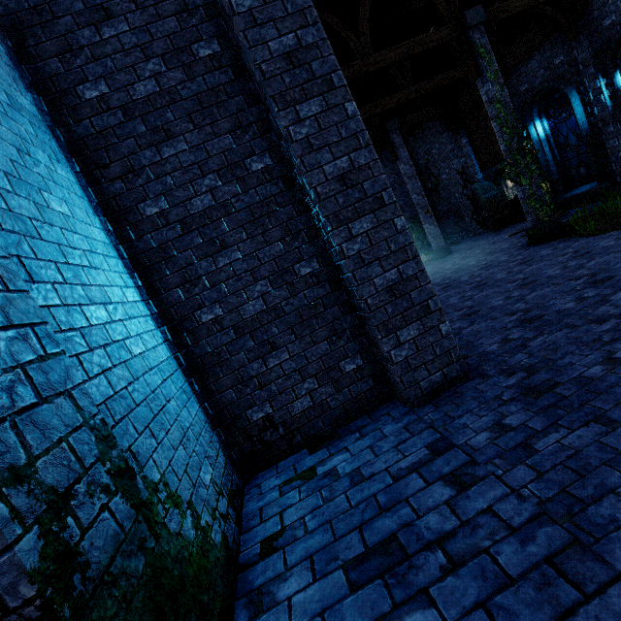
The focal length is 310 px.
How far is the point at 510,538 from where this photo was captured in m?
2.20

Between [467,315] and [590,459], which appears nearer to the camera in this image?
[590,459]

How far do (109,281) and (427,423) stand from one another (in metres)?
4.00

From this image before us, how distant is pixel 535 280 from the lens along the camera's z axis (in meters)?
6.76

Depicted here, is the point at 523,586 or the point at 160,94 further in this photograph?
the point at 160,94

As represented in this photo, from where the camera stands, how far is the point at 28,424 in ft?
4.17

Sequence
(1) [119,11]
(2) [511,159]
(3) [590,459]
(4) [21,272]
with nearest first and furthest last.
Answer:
(4) [21,272]
(3) [590,459]
(1) [119,11]
(2) [511,159]

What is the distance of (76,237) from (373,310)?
3.36 metres

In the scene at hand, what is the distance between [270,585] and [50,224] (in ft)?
12.1

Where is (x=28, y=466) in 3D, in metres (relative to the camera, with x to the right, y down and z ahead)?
(-1.08, 0.60, 1.19)

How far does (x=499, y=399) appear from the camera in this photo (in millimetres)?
3631

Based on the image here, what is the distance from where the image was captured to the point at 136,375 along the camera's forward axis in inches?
114

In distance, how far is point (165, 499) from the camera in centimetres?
243

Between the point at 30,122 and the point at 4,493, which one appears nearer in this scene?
the point at 4,493

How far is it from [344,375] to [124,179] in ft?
13.0

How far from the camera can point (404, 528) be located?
264cm

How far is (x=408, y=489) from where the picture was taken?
3.02 meters

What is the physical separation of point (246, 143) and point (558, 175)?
14.0 metres

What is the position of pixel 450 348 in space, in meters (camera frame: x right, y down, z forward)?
(1.92, 0.53, 4.26)

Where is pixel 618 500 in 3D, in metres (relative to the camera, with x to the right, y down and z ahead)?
(2.09, 1.29, 2.11)

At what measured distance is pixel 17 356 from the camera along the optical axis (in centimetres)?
138

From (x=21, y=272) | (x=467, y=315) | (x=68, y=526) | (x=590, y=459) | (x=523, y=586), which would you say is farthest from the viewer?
(x=467, y=315)

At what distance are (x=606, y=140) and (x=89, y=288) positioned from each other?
1517 cm
